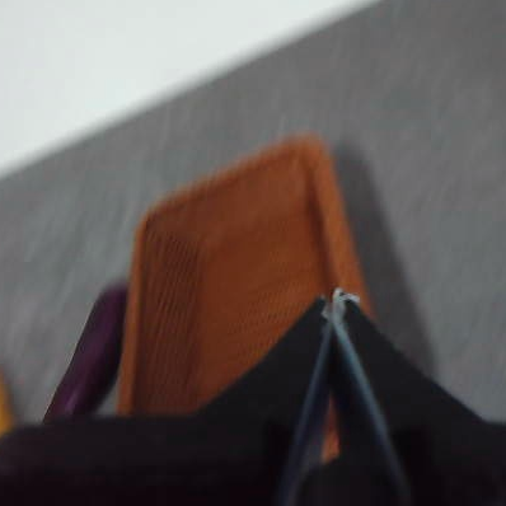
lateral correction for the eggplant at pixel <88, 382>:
left
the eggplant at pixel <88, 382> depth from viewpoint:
18.4 inches
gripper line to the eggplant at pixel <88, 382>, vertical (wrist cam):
down by 9.3 inches
